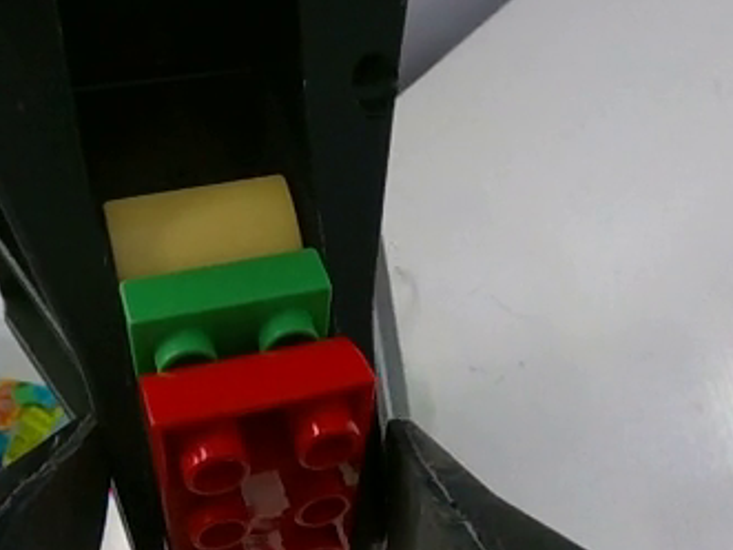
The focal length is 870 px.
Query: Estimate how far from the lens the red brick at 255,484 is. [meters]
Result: 0.127 meters
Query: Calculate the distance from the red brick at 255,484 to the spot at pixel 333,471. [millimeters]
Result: 12 millimeters
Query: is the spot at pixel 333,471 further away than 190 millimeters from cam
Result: nope
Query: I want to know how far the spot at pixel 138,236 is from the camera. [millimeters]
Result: 140 millimeters
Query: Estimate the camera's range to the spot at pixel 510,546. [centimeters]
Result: 8.8 centimeters
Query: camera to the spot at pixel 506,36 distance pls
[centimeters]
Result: 63.6 centimeters
